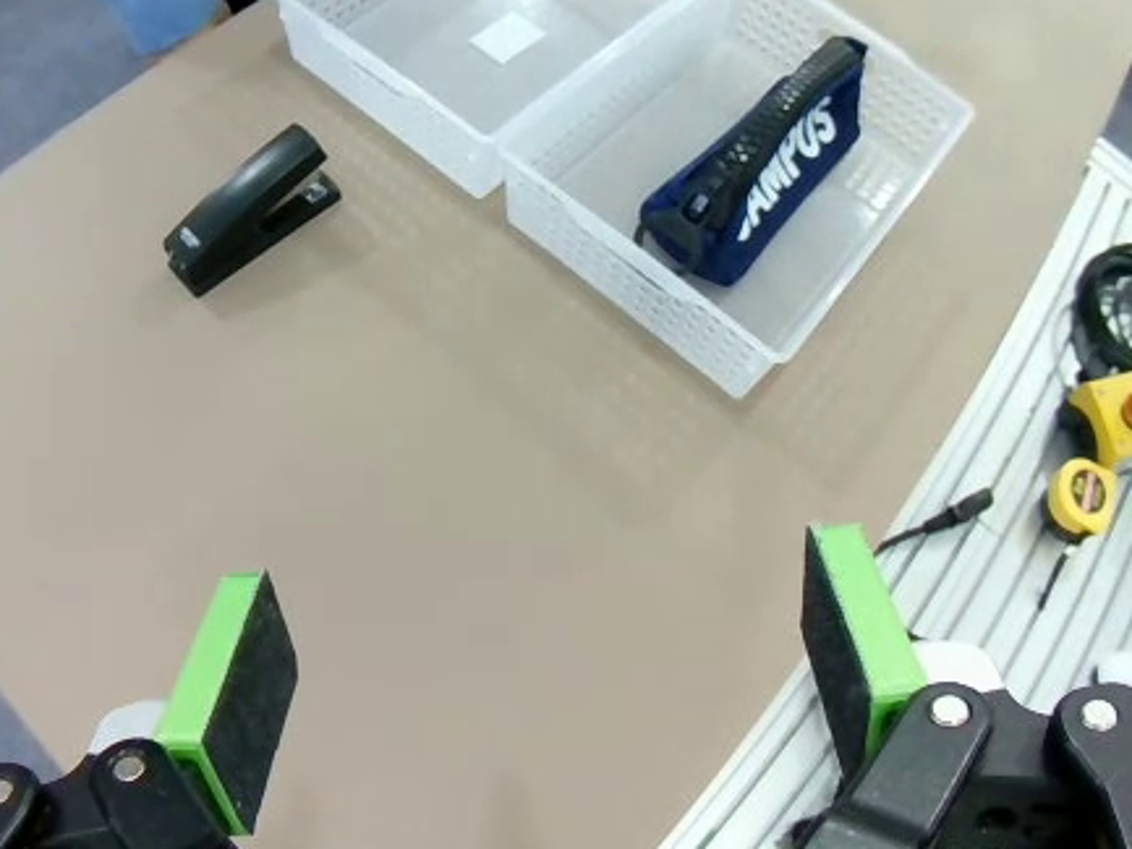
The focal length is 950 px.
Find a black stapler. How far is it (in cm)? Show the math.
Pixel: (278, 186)
Edge pixels: (170, 263), (325, 156)
Apparent size = √((325 - 170)² + (263 - 156)²) = 188 px
Physical size ≈ 11.6 cm
Depth = focal length × physical size / apparent size = 950 × 11.6 / 188 = 58.6 cm
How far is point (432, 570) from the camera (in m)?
0.50
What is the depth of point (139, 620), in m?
0.47
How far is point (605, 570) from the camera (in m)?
0.51
